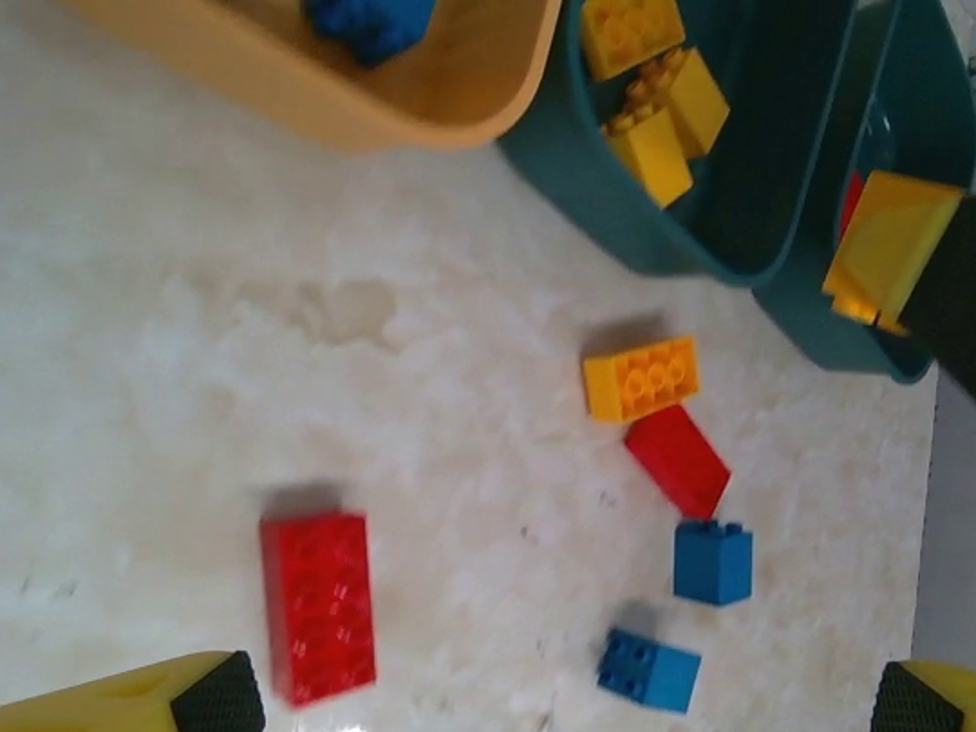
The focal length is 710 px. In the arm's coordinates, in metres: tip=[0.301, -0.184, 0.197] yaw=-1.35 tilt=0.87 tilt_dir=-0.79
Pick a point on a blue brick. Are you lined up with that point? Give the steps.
Blue brick: pixel (378, 24)
Spot straight below the gripper: (156, 525)
Offset right in the picture ~ 0.060 m
Offset up in the picture ~ 0.167 m
Picture right, in the arm's axes = (cos(yaw), sin(yaw)) = (cos(-1.35), sin(-1.35)) = (0.219, -0.976)
Picture up, in the arm's axes = (-sin(yaw), cos(yaw)) = (0.976, 0.219)
Move = offset right * picture right + offset up * picture up = 0.060 * (0.219, -0.976) + 0.167 * (0.976, 0.219) = (0.176, -0.022) m
Target = tip + move = (0.301, -0.184) + (0.176, -0.022) = (0.477, -0.206) m
Length of the move = sqrt(0.176**2 + (-0.022)**2) = 0.177 m
Lined up (within 0.02 m)? 0.177 >= 0.02, so no
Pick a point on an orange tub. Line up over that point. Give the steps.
Orange tub: pixel (458, 91)
Spot straight below the gripper: (156, 525)
Offset right in the picture ~ 0.089 m
Offset up in the picture ~ 0.151 m
Picture right, in the arm's axes = (cos(yaw), sin(yaw)) = (cos(-1.35), sin(-1.35)) = (0.219, -0.976)
Picture up, in the arm's axes = (-sin(yaw), cos(yaw)) = (0.976, 0.219)
Move = offset right * picture right + offset up * picture up = 0.089 * (0.219, -0.976) + 0.151 * (0.976, 0.219) = (0.167, -0.054) m
Target = tip + move = (0.301, -0.184) + (0.167, -0.054) = (0.468, -0.238) m
Length of the move = sqrt(0.167**2 + (-0.054)**2) = 0.176 m
Already lined up (within 0.02 m)? 0.176 >= 0.02, so no
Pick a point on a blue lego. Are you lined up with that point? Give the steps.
Blue lego: pixel (647, 671)
Spot straight below the gripper: (156, 525)
Offset right in the picture ~ 0.206 m
Offset up in the picture ~ -0.091 m
Picture right, in the arm's axes = (cos(yaw), sin(yaw)) = (cos(-1.35), sin(-1.35)) = (0.219, -0.976)
Picture up, in the arm's axes = (-sin(yaw), cos(yaw)) = (0.976, 0.219)
Move = offset right * picture right + offset up * picture up = 0.206 * (0.219, -0.976) + (-0.091) * (0.976, 0.219) = (-0.044, -0.221) m
Target = tip + move = (0.301, -0.184) + (-0.044, -0.221) = (0.257, -0.405) m
Length of the move = sqrt((-0.044)**2 + (-0.221)**2) = 0.225 m
Lined up (within 0.02 m)? 0.225 >= 0.02, so no
